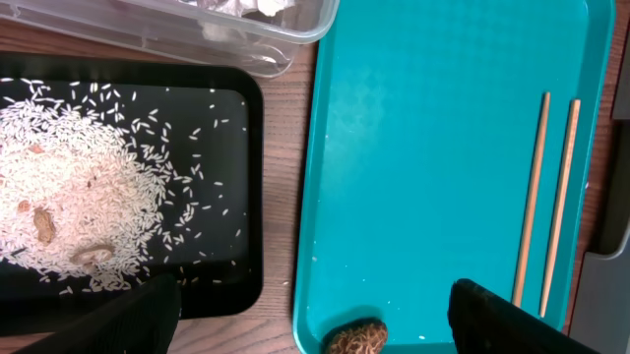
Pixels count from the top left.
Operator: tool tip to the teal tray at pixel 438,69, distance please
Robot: 10.9 in
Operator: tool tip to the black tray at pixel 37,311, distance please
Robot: 10.4 in
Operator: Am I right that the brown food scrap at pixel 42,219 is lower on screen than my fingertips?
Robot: no
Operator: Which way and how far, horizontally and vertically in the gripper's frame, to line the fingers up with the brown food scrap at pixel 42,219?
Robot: left by 8.0 in, down by 2.4 in
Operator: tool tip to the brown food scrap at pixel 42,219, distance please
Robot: 9.8 in
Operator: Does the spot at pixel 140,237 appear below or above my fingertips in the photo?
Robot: above
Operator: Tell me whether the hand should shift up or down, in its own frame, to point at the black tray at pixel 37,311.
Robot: down
